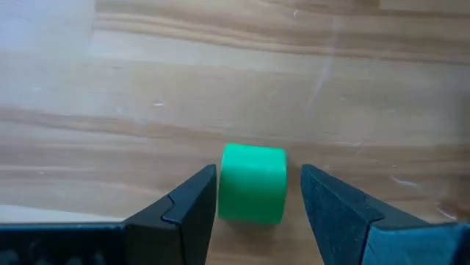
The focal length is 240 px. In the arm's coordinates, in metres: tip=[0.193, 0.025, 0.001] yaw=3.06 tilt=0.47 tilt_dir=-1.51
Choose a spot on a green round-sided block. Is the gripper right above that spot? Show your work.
Green round-sided block: pixel (253, 171)
Spot straight below the gripper: (263, 173)
Offset right in the image ≈ -0.004 m
Offset up in the image ≈ 0.001 m
Image right, in the arm's axes = (cos(yaw), sin(yaw)) = (cos(3.06), sin(3.06)) = (-0.997, 0.082)
Image up, in the arm's axes = (-sin(yaw), cos(yaw)) = (-0.082, -0.997)
Move = offset right × image right + offset up × image up = -0.004 × (-0.997, 0.082) + 0.001 × (-0.082, -0.997) = (0.004, -0.001) m
Target = tip + move = (0.193, 0.025) + (0.004, -0.001) = (0.197, 0.024) m
Distance to move = √(0.004² + (-0.001)²) = 0.004 m
Lined up (within 0.02 m)? 0.004 < 0.02, so yes
